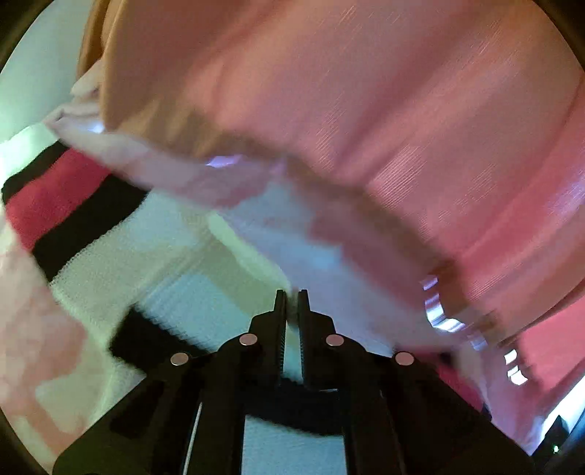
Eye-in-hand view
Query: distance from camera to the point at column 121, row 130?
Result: Roughly 0.240 meters
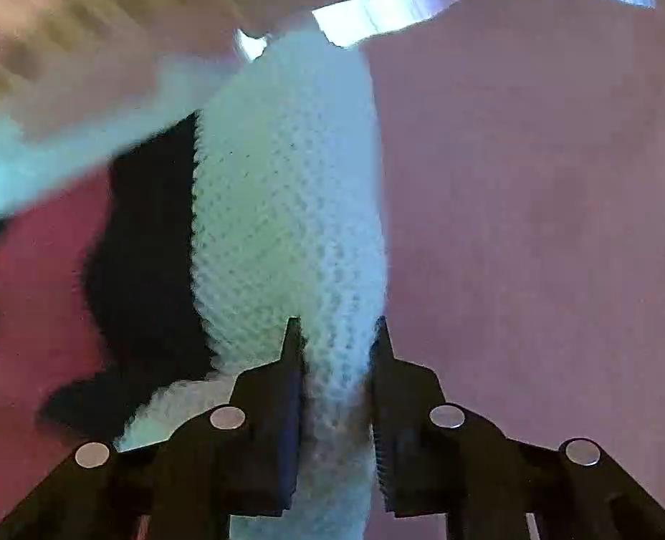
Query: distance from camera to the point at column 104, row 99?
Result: Roughly 0.248 meters
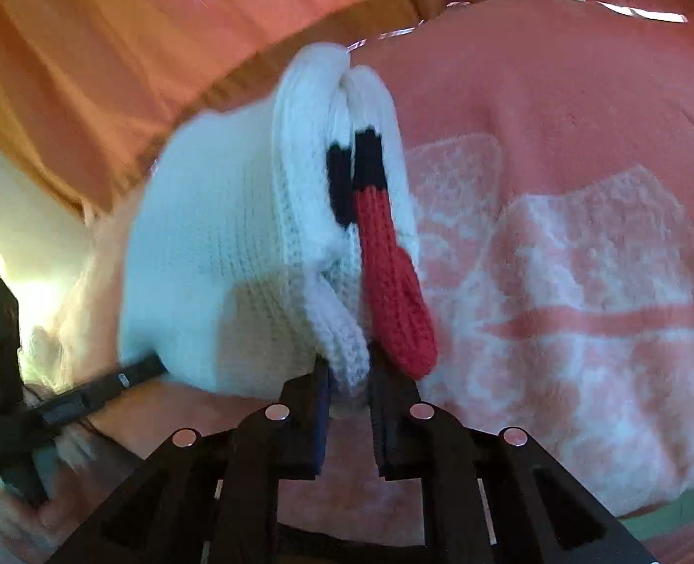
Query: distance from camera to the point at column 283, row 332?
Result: Roughly 0.135 meters
